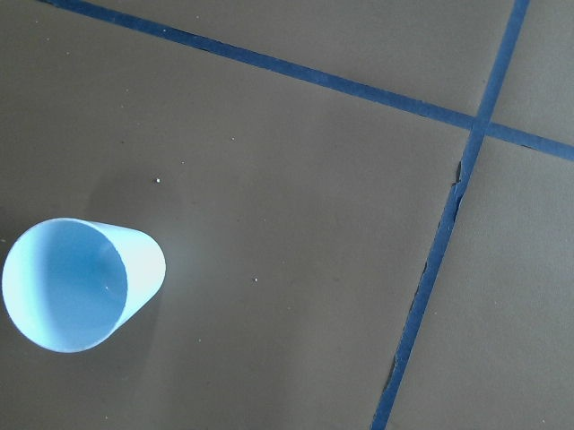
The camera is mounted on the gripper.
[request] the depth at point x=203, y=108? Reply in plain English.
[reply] Looks like 31.5 centimeters.
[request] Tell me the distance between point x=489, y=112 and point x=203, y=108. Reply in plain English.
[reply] Best guess: 21.1 centimeters.
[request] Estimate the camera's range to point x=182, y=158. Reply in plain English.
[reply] It's 31.7 centimeters away.
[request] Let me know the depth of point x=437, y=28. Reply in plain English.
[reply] Estimated at 30.2 centimeters.
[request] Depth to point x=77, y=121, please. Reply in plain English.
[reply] Depth: 32.3 centimeters.
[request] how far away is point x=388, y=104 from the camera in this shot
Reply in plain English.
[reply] About 30.5 centimeters.
